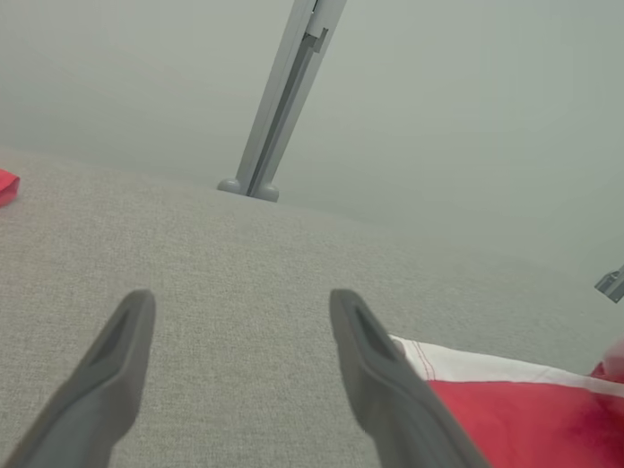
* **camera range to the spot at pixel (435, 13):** 68 cm
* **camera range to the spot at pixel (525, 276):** 56 cm
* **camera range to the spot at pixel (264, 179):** 77 cm
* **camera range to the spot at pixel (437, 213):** 92 cm
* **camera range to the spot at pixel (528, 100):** 81 cm
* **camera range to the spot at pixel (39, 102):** 58 cm
